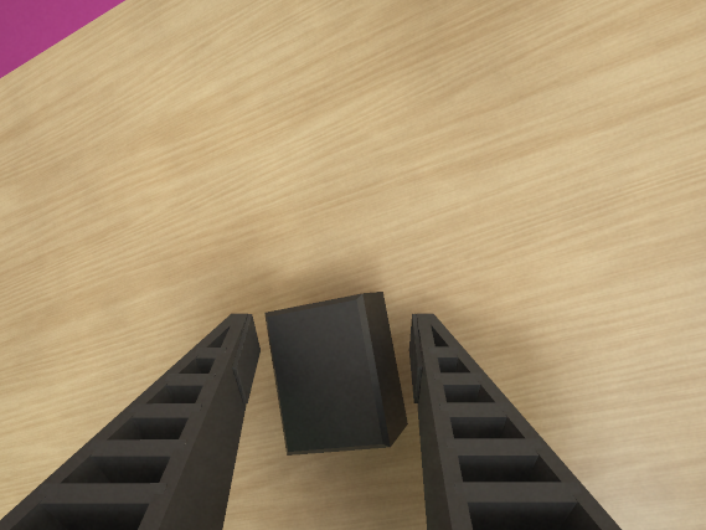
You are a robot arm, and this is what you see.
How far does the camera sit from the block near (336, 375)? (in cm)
About 11.2 cm.
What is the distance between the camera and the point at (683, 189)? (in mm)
About 104 mm.
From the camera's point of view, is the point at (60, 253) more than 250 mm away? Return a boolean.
False
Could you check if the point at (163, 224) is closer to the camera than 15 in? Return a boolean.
True
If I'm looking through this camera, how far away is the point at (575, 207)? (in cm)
About 11.2 cm.
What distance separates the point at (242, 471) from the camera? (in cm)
About 14.5 cm.
